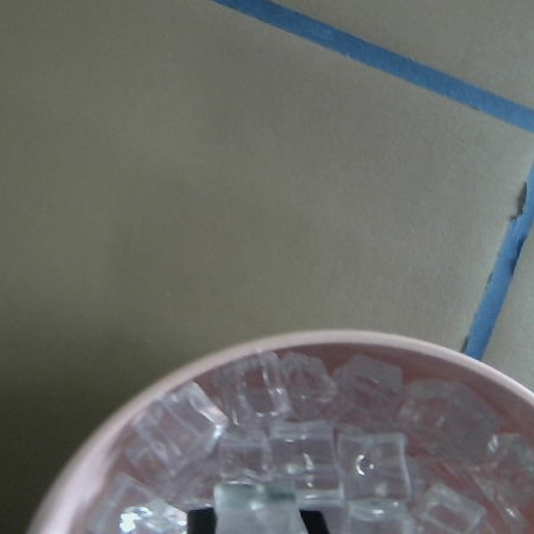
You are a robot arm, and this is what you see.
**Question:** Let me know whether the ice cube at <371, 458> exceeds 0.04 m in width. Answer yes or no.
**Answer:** no

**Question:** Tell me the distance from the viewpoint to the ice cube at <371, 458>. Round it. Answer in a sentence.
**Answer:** Looking through the camera, the ice cube at <371, 458> is about 0.21 m away.

